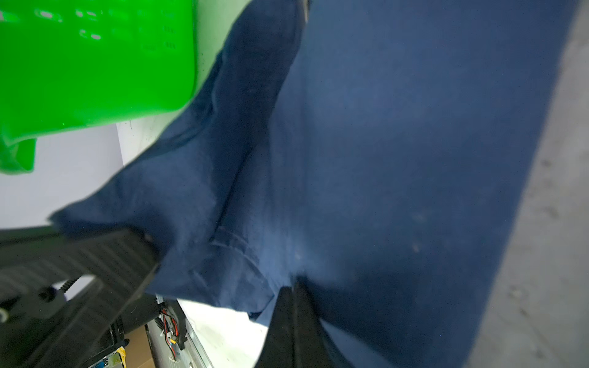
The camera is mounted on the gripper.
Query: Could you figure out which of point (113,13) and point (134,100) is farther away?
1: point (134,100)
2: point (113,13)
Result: 1
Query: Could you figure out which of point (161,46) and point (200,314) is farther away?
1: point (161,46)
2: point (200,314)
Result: 2
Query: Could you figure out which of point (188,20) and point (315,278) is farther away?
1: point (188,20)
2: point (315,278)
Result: 1
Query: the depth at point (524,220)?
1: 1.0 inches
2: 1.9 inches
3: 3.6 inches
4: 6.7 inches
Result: 2
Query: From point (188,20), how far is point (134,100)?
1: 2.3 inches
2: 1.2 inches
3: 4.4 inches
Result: 1
